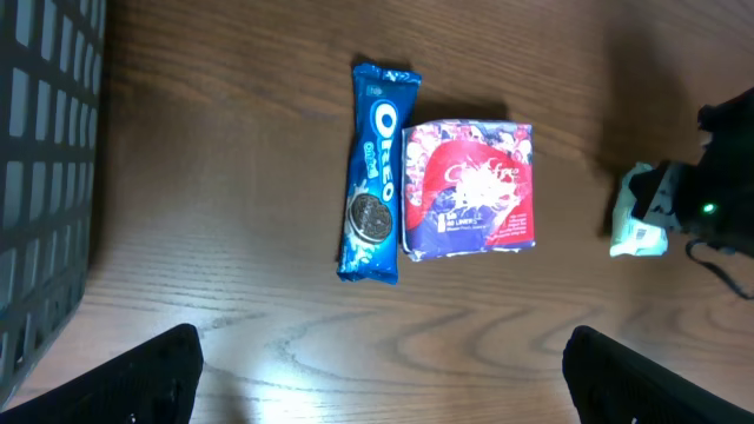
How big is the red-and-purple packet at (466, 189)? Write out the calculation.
True span ~ 12.2 cm
Opposite edges: (464, 118), (468, 254)
Span in pixels = sqrt((468 - 464)**2 + (254 - 118)**2) = 136 px
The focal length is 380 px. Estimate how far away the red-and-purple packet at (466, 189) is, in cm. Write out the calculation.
Depth = focal length * true span / span in pixels = 380 * 12.2 / 136 = 34.1 cm
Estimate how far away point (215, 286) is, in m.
0.333
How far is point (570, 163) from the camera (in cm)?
45.0
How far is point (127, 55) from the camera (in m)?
0.295
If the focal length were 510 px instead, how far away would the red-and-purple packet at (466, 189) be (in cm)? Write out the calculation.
Depth = focal length * true span / span in pixels = 510 * 12.2 / 136 = 45.8 cm
